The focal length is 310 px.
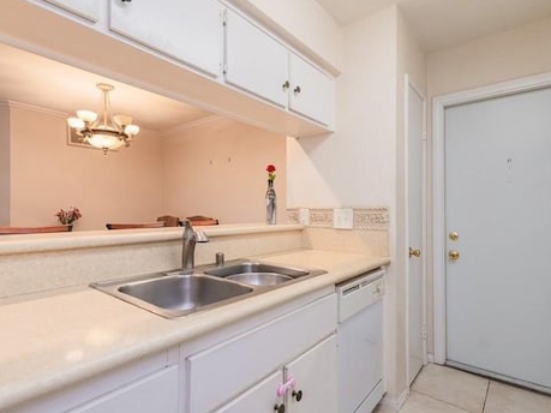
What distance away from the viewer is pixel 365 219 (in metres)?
1.99

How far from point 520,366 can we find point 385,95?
199 centimetres

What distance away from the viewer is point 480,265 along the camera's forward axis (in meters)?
2.38

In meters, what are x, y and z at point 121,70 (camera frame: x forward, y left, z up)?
(1.15, 0.61, 0.54)

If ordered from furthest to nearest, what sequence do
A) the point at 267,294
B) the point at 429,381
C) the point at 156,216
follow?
the point at 156,216 > the point at 429,381 > the point at 267,294

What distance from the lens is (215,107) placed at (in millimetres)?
1609

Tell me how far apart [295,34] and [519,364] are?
253 cm

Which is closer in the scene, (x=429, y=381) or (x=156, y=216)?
(x=429, y=381)

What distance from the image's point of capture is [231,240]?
163 cm

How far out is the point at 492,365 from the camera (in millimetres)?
2312

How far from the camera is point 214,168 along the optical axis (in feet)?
13.8

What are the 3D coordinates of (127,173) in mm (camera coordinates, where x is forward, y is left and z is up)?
(4635, 2393, 529)

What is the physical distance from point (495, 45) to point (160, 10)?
2.35 meters

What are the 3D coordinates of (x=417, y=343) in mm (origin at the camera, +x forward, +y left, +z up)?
(2267, -966, -967)

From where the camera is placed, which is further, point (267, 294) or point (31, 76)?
point (31, 76)

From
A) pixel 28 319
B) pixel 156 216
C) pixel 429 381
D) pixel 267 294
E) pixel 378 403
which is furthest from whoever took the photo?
pixel 156 216

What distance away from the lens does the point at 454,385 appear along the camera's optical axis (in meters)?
2.19

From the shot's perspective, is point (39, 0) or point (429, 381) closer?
point (39, 0)

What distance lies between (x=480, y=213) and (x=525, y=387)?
1.16 m

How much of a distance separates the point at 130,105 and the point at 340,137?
2.84 m

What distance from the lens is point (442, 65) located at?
255 centimetres

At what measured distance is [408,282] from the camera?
211cm

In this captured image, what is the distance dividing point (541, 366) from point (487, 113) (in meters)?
1.70
